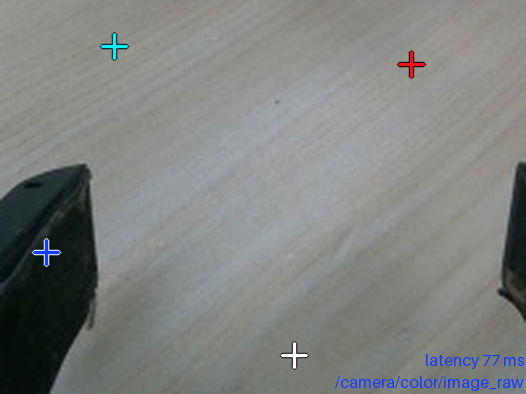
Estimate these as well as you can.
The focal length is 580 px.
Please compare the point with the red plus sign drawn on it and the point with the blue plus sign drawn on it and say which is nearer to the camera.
point with the blue plus sign drawn on it
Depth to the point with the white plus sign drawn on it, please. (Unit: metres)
0.115
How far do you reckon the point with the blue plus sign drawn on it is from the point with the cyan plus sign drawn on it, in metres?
0.081
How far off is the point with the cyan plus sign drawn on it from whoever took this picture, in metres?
0.143
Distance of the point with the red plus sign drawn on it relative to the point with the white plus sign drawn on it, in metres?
0.081
